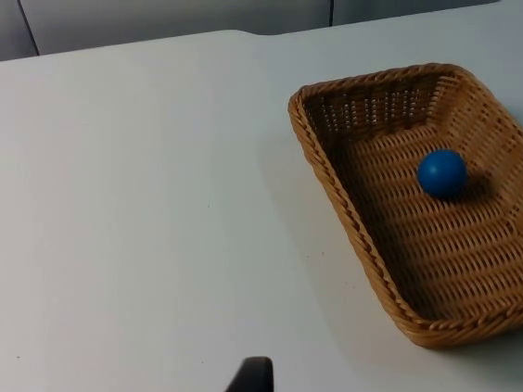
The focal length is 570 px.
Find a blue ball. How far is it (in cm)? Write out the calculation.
Location: (441, 176)
Edges: (431, 195), (453, 151)
Span in pixels = √((453 - 431)² + (195 - 151)²) = 49 px
Physical span ≈ 4.5 cm
Depth = focal length · physical span / span in pixels = 570 · 4.5 / 49 = 52.3 cm
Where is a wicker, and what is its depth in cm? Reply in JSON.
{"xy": [485, 263], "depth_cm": 48.9}
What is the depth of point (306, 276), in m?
0.488
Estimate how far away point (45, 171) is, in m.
0.570
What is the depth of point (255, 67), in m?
0.699
